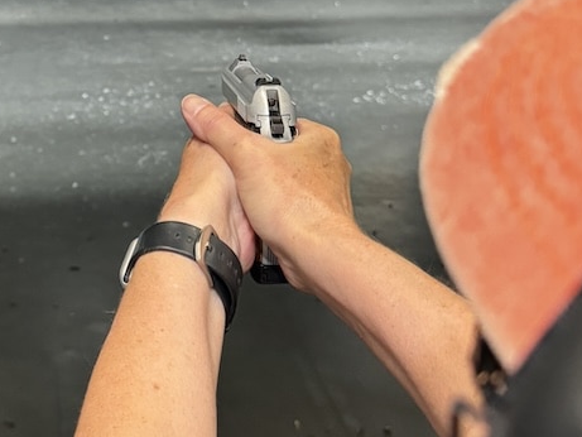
In this picture, how far from the camera is the wristwatch seen at column 193, row 249? No need to be exact.
Answer: 1050 mm
